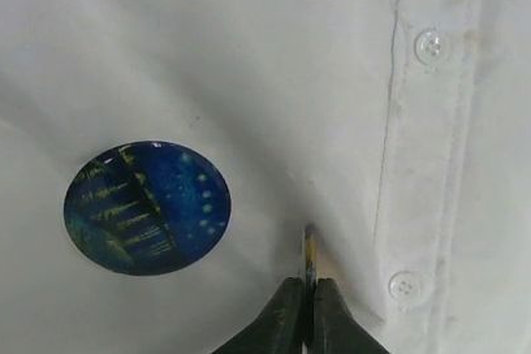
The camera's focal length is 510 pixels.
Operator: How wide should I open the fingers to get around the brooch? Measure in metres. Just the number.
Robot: 0.048
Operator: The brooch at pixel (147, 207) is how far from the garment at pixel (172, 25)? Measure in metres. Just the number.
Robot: 0.052
